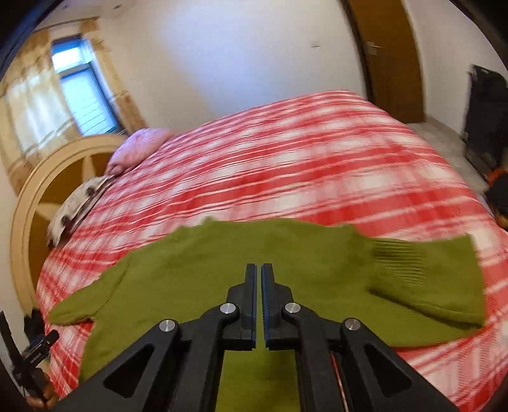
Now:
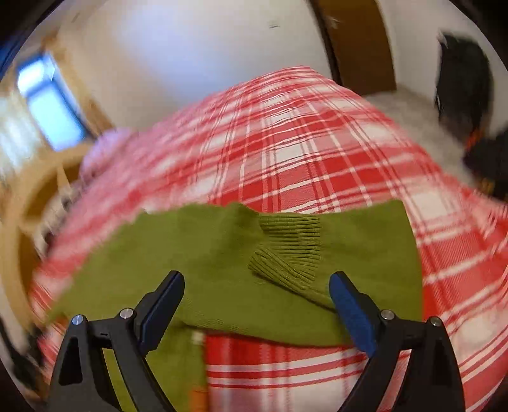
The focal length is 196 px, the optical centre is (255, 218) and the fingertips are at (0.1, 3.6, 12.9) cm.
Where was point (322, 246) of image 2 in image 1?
[424, 268]
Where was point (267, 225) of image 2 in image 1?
[379, 248]
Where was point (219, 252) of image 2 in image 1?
[334, 270]
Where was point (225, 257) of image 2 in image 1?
[340, 275]
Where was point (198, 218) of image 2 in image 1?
[299, 234]
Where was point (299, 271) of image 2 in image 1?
[410, 288]
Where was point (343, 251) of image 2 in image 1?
[437, 272]
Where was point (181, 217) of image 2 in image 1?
[274, 230]
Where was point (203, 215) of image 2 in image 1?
[304, 231]
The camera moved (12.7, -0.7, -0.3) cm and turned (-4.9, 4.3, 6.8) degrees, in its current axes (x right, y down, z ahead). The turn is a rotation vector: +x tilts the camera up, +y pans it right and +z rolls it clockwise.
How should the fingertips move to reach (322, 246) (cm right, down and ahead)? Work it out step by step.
Match in image 1: (424, 268)
Lens distortion: too large to triangulate
Depth ≈ 18.7 cm
Right of the camera ≈ 6.7 cm
Down from the camera ≈ 2.8 cm
Offset = (right, down, depth) - fingertips = (6.7, 2.8, 18.7) - (0.1, 3.6, 12.9) = (6.6, -0.8, 5.8) cm
Between the fingers? no
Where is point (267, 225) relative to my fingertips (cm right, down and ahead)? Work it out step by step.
Match in image 1: (379, 248)
Lens distortion: too large to triangulate
Depth ≈ 22.5 cm
Right of the camera = (x - centre x) × depth / focal length = (267 - 255) × 22.5 / 196 = 1.4 cm
Down from the camera = (y - centre y) × depth / focal length = (225 - 218) × 22.5 / 196 = 0.8 cm
Offset = (right, down, depth) - fingertips = (1.4, 0.8, 22.5) - (0.1, 3.6, 12.9) = (1.3, -2.8, 9.6) cm
Between the fingers? no
